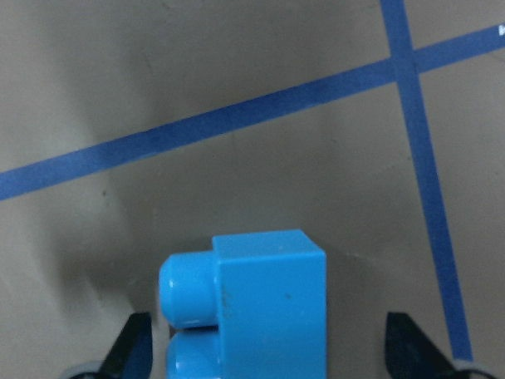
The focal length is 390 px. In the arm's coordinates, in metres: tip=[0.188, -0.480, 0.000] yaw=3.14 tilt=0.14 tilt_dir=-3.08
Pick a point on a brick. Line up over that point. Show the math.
Brick: pixel (256, 305)
Where the gripper would land: (271, 319)
Gap right in the picture ≈ -0.010 m
Gap up in the picture ≈ 0.018 m
Picture right, in the arm's axes = (cos(yaw), sin(yaw)) = (cos(3.14), sin(3.14)) = (-1.000, 0.002)
Picture up, in the arm's axes = (-sin(yaw), cos(yaw)) = (-0.002, -1.000)
Move = gap right × picture right + gap up × picture up = -0.010 × (-1.000, 0.002) + 0.018 × (-0.002, -1.000) = (0.010, -0.018) m
Goal = tip + move = (0.188, -0.480) + (0.010, -0.018) = (0.198, -0.498) m
Distance to move = √(0.010² + (-0.018)²) = 0.021 m
Already lined up (within 0.02 m)? 0.021 ≥ 0.02, so no
